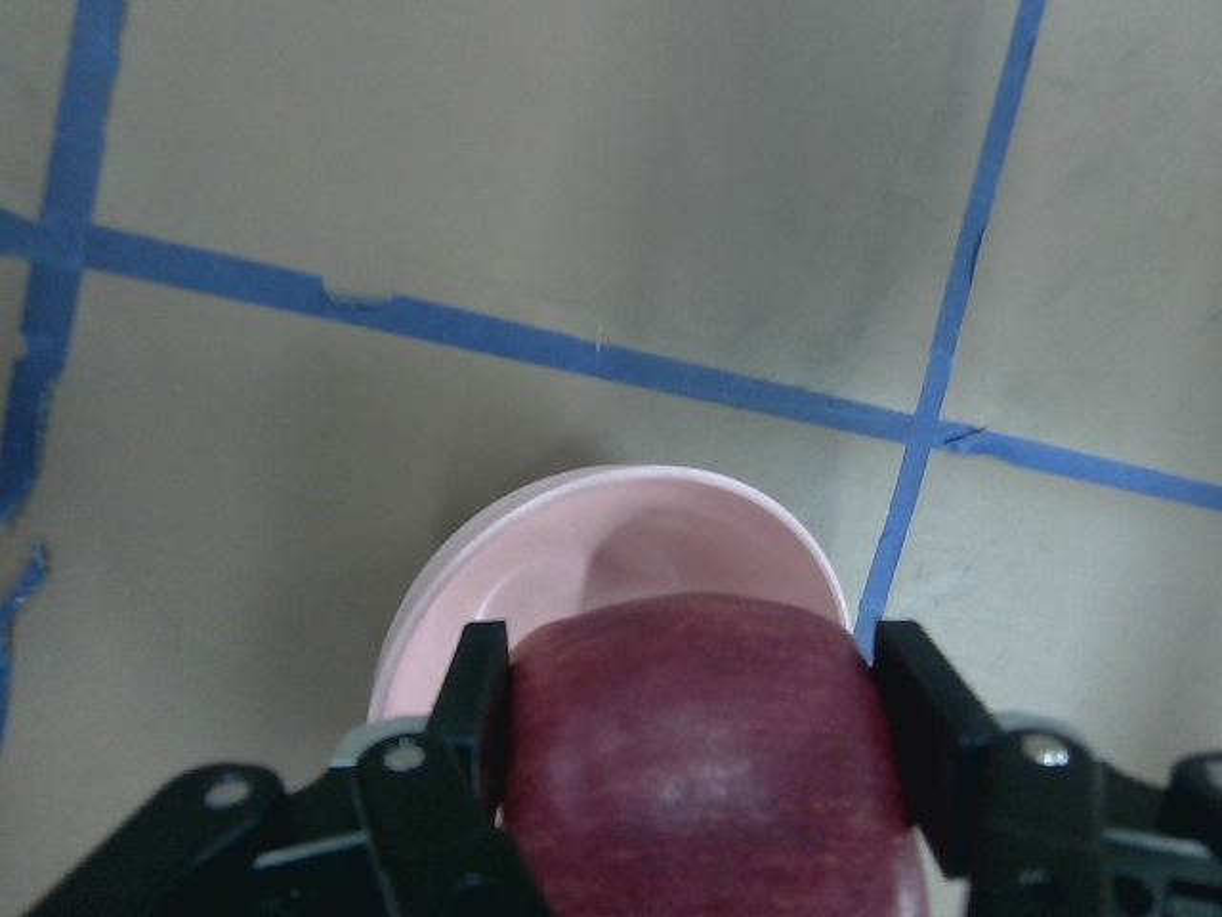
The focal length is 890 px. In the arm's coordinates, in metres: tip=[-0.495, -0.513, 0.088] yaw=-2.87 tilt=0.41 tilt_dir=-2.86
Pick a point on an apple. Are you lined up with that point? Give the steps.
Apple: pixel (701, 765)
Where the gripper would land: (691, 672)
Error right in the picture ≈ -0.012 m
Error up in the picture ≈ -0.001 m
Picture right, in the arm's axes = (cos(yaw), sin(yaw)) = (cos(-2.87), sin(-2.87)) = (-0.963, -0.268)
Picture up, in the arm's axes = (-sin(yaw), cos(yaw)) = (0.268, -0.963)
Move = error right × picture right + error up × picture up = -0.012 × (-0.963, -0.268) + (-0.001) × (0.268, -0.963) = (0.011, 0.004) m
New position = tip + move = (-0.495, -0.513) + (0.011, 0.004) = (-0.484, -0.509) m
Distance to move = √(0.011² + 0.004²) = 0.012 m
Lined up (within 0.02 m)? 0.012 < 0.02, so yes
